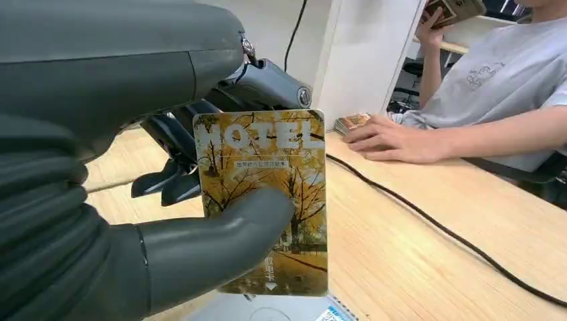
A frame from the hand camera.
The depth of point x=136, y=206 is 28 centimetres.
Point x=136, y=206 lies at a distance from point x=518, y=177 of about 66 centimetres.
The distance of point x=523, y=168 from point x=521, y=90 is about 15 centimetres.
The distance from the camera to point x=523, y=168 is 57 centimetres.
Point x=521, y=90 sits 52 centimetres from the camera.
